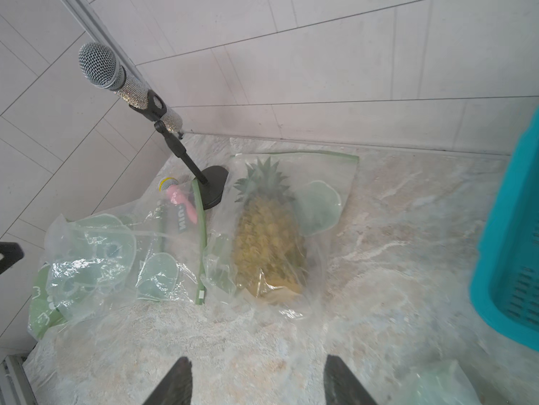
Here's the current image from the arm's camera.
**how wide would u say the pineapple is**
Around 9.2 cm

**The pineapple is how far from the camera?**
Around 30.9 cm

